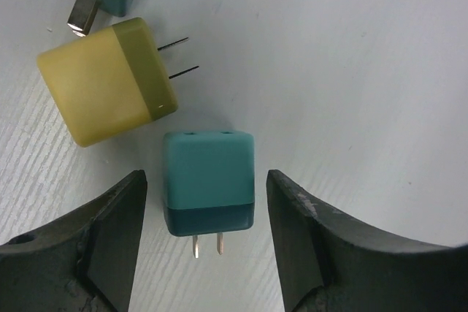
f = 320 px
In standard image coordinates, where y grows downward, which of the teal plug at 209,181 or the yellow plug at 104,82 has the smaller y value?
The yellow plug.
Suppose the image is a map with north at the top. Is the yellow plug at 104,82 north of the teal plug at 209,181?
Yes.
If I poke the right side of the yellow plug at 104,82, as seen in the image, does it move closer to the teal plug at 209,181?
No.
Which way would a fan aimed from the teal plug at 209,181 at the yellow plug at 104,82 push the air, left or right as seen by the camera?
Left.
